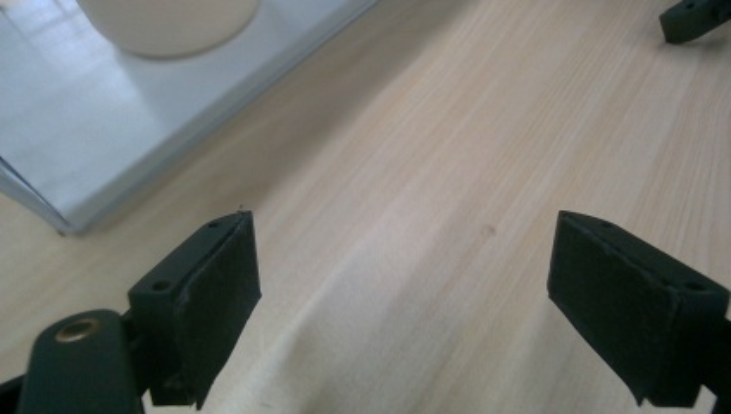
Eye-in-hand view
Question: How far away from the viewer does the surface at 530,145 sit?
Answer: 17.0 cm

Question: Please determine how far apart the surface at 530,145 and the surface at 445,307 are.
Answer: 8.8 cm

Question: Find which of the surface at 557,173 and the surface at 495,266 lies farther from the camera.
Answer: the surface at 557,173

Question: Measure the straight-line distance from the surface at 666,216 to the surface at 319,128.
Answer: 15.1 cm

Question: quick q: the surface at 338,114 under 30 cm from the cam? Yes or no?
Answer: yes

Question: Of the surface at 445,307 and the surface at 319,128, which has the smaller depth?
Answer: the surface at 445,307

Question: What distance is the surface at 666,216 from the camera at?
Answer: 14.9 cm

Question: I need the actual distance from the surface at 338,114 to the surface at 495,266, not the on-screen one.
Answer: 10.1 cm

